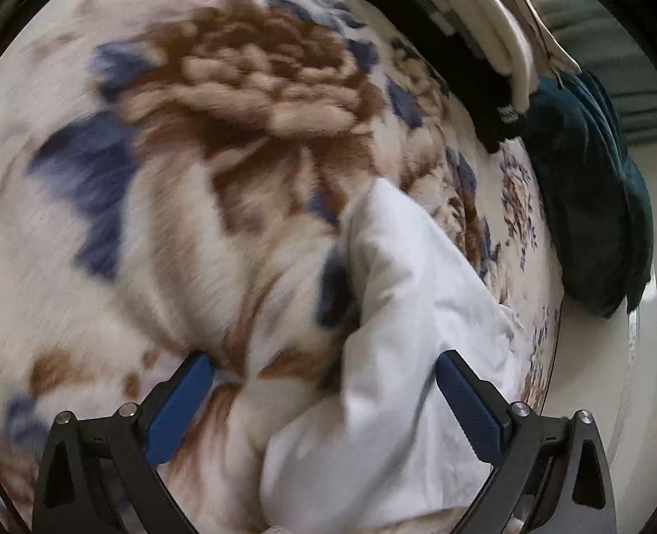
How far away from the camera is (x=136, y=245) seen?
0.075 meters

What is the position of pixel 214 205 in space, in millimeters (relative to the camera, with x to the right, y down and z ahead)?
(-43, -23, 94)

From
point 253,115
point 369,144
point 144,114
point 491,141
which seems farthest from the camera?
point 491,141

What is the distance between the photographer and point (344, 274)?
129 millimetres

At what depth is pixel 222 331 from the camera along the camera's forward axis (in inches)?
3.72

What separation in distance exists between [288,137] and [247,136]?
21mm

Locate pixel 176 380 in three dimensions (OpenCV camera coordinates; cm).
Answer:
(-5.2, 3.9, 7.5)

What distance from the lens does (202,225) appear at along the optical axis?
0.091 m

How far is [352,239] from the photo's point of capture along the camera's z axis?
5.00 inches

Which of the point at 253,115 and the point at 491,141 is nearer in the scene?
the point at 253,115

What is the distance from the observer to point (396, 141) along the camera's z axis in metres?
0.165

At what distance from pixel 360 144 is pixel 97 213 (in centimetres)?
13.6

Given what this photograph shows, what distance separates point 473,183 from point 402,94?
0.126m

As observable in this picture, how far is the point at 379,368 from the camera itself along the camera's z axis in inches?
3.81

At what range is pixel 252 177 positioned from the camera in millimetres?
103

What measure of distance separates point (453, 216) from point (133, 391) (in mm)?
237

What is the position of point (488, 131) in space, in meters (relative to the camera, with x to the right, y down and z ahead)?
(0.214, -0.180, 0.278)

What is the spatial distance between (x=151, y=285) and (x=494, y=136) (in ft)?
1.300

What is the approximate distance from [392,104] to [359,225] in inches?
4.52

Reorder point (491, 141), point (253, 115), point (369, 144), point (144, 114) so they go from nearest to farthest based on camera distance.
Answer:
1. point (144, 114)
2. point (253, 115)
3. point (369, 144)
4. point (491, 141)

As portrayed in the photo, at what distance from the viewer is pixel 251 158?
4.06 inches

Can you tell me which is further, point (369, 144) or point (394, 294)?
point (369, 144)
